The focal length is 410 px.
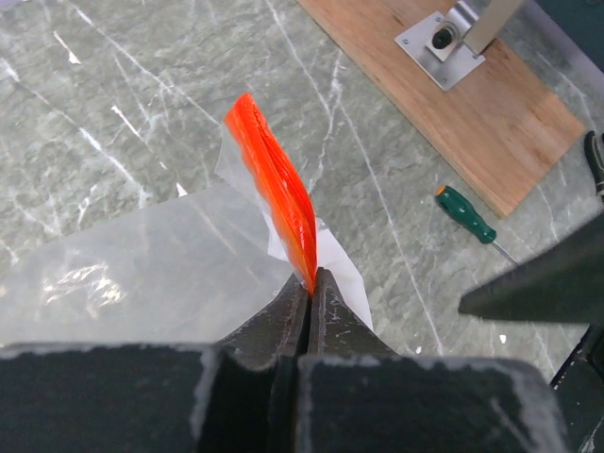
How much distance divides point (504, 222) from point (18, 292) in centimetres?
52.3

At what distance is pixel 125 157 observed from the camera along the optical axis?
43.4 cm

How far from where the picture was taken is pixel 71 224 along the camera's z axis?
15.88 inches

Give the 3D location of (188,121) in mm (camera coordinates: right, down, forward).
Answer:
(-124, -116, 460)

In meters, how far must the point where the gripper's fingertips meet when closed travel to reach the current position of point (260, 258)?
0.281

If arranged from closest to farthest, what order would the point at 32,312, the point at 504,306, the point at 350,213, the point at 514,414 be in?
the point at 514,414, the point at 504,306, the point at 32,312, the point at 350,213

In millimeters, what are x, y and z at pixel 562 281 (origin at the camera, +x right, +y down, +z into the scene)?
(90, 19, 134)

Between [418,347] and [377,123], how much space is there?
273mm

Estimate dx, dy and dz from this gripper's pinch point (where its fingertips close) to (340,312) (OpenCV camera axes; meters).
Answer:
(0.004, 0.003, -0.051)

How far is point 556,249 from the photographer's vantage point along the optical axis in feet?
0.442

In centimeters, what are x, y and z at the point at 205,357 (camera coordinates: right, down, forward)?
(-0.8, 1.1, 3.5)

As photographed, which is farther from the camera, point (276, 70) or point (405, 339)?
point (276, 70)

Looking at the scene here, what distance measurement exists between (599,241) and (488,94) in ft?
1.597

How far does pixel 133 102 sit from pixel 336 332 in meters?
0.444

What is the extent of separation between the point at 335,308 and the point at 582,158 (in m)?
0.615

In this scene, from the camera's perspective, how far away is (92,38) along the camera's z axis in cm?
47.1

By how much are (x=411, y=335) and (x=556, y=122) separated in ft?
1.258

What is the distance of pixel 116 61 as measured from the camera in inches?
18.38

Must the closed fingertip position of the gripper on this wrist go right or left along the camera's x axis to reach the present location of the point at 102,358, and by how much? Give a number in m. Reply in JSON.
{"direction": "left", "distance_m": 0.022}

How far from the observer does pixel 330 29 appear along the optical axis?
53.3cm

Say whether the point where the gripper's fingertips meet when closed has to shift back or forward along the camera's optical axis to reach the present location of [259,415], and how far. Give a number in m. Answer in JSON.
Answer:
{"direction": "back", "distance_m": 0.098}

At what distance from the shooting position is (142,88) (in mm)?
462

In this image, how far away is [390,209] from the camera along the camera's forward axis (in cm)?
47.1

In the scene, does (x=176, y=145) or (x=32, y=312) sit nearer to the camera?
(x=32, y=312)

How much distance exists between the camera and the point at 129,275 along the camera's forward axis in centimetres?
39.8

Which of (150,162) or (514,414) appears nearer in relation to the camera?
(514,414)

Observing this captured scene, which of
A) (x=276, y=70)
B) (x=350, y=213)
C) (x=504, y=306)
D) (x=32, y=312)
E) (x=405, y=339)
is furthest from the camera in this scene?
(x=276, y=70)
